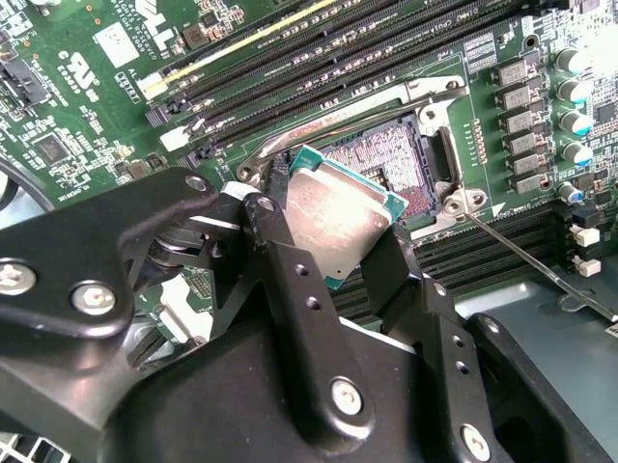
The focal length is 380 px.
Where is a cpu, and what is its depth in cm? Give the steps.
Location: (338, 215)
Edges: (287, 198), (372, 246)
Size in the image = √((372 − 287)² + (246 − 198)²) = 98 px
True size ≈ 3.6 cm
Distance from the camera = focal length × true size ÷ size in the image = 380 × 3.6 ÷ 98 = 14.0 cm
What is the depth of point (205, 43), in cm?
14.4
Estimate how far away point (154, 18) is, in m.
0.140
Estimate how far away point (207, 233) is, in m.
0.112
